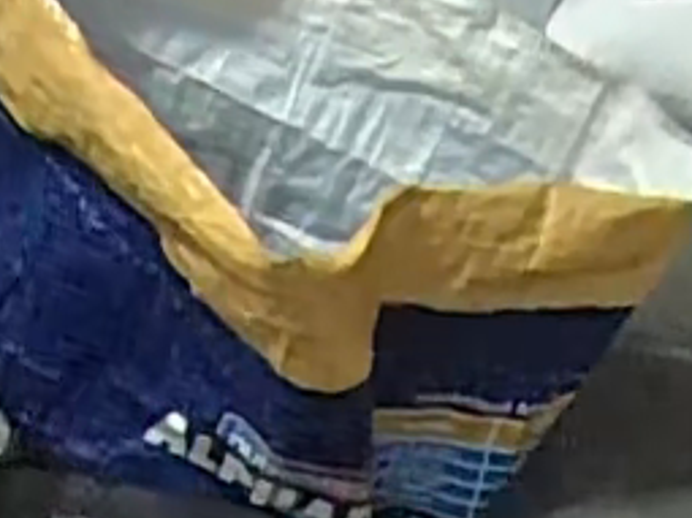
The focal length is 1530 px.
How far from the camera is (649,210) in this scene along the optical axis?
660mm

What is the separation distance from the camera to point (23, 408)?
2.242 ft

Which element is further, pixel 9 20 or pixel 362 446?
pixel 362 446

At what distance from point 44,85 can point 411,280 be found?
174 mm

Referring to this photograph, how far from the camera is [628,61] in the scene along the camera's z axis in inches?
46.32

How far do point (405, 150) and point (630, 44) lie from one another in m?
0.42

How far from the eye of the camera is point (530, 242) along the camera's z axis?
0.65 metres

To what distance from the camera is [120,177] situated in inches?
23.17

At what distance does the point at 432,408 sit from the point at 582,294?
3.33 inches

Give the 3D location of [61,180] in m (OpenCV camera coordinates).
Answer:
(-0.120, -0.033, 0.638)

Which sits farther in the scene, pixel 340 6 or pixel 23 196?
pixel 340 6

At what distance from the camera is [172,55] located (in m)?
0.78

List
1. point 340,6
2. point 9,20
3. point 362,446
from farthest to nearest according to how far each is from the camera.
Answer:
point 340,6
point 362,446
point 9,20

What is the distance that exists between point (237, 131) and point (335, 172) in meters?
0.06

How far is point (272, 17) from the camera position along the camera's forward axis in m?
0.77

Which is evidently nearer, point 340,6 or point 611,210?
point 611,210

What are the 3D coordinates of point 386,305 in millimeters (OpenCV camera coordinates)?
(17, 20, 655)

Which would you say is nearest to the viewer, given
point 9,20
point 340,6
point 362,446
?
point 9,20

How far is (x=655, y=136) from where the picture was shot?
2.412ft

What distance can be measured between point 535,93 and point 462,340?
0.476 feet

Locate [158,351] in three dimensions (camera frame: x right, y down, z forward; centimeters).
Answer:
(-8.0, 3.9, 65.1)

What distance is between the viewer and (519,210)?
638mm

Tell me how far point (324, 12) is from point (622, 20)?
44.3 centimetres
